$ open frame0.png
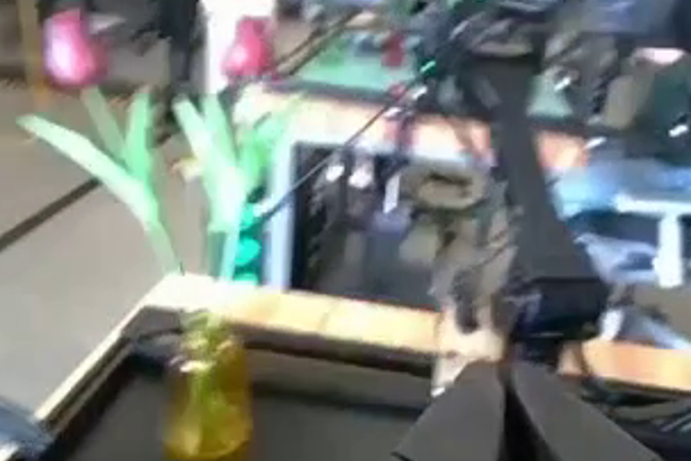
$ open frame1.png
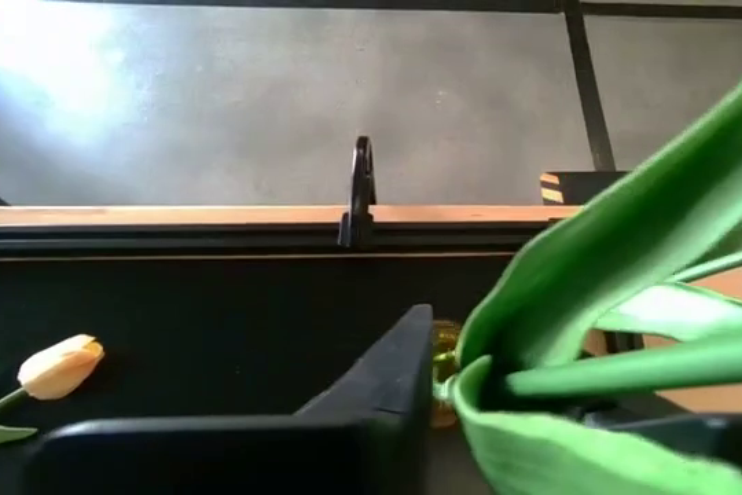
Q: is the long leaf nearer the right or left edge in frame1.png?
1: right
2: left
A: 1
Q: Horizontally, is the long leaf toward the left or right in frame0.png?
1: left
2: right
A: 1
